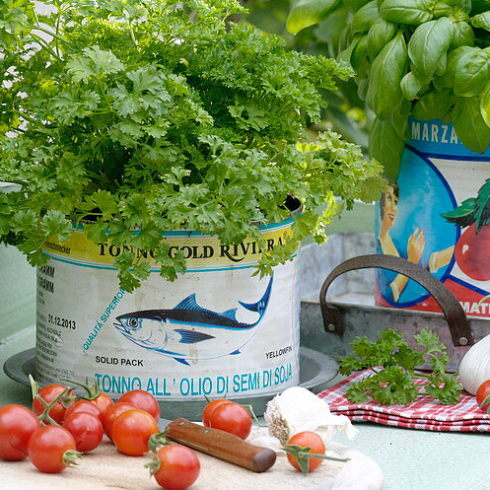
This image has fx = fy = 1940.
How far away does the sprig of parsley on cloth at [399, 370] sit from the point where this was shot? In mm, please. 1467 mm
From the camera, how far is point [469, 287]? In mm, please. 1520 mm
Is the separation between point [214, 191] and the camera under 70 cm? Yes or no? No
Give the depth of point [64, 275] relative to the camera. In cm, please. 142.2 cm
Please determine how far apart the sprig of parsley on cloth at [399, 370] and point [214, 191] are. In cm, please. 22.1 cm
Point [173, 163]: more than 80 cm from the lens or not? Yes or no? Yes
